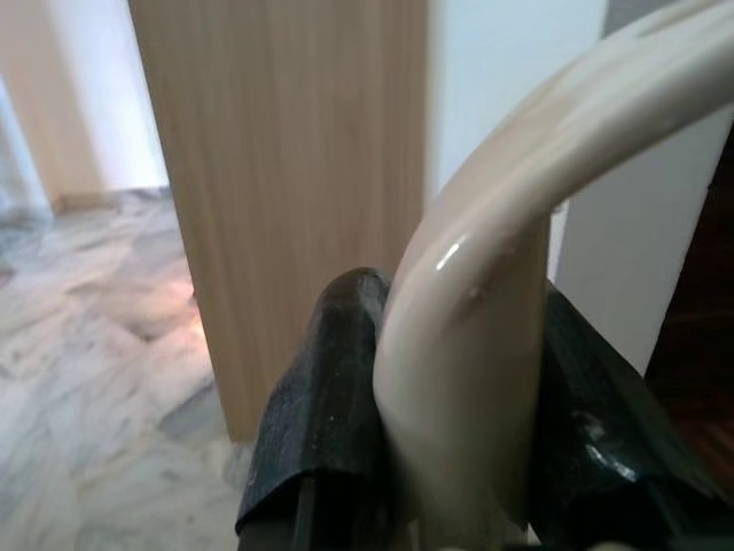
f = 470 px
distance from camera to the point at (x=289, y=273): 34 in
the point at (x=275, y=266) depth: 34 in
farther item, the point at (x=406, y=184) vs the point at (x=154, y=454): The point at (x=154, y=454)
the point at (x=314, y=214) range from camera: 33 in
camera depth of the point at (x=95, y=443): 43 in
the point at (x=60, y=509) z distance from camera: 36 in
point-to-point distance the point at (x=154, y=454)–the point at (x=275, y=266): 22 in
